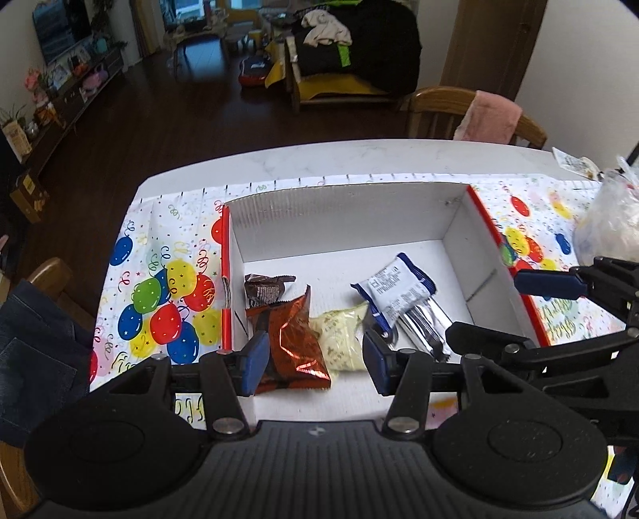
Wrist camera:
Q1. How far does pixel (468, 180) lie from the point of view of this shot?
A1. 47.9 centimeters

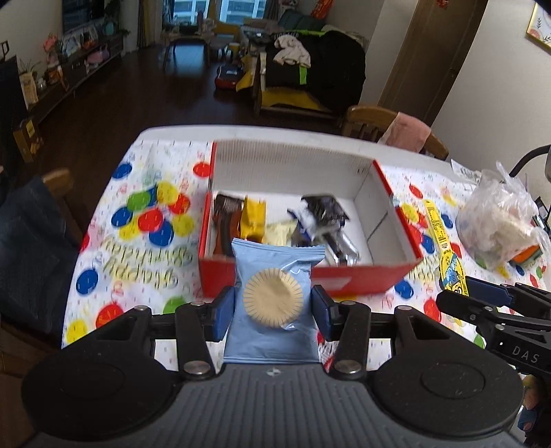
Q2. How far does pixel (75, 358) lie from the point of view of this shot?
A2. 5.1 centimeters

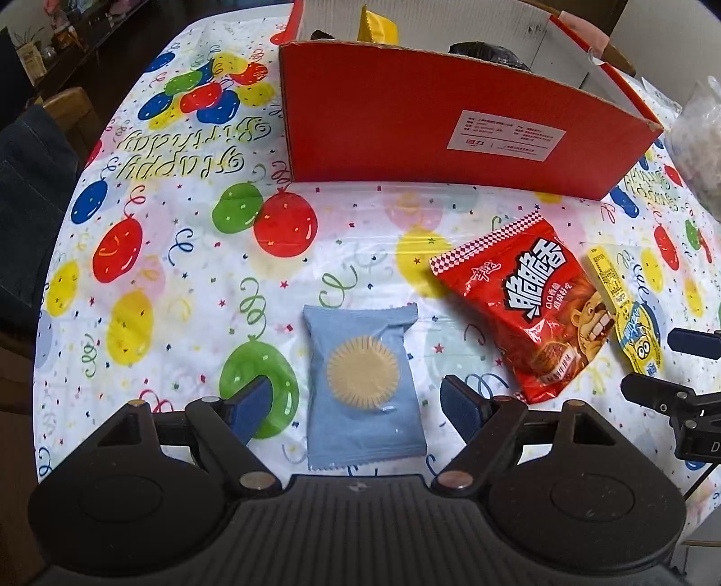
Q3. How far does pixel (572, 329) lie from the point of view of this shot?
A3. 16.7 centimeters

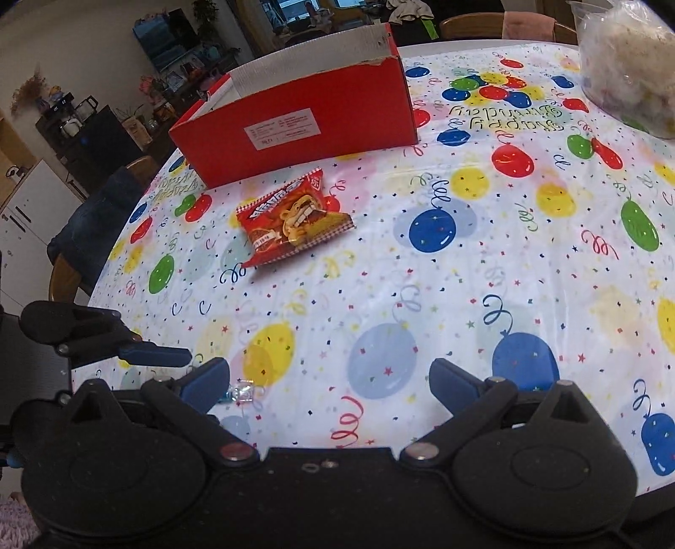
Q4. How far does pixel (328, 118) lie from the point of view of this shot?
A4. 29.7 centimeters

